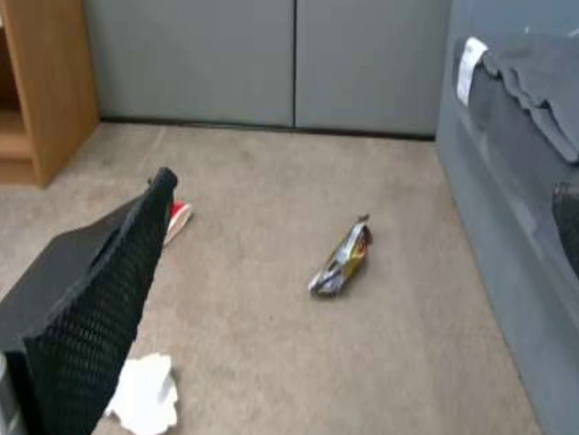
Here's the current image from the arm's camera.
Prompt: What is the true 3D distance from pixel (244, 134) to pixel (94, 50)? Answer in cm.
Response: 43.2 centimetres

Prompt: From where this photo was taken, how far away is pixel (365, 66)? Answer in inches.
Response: 46.3 inches

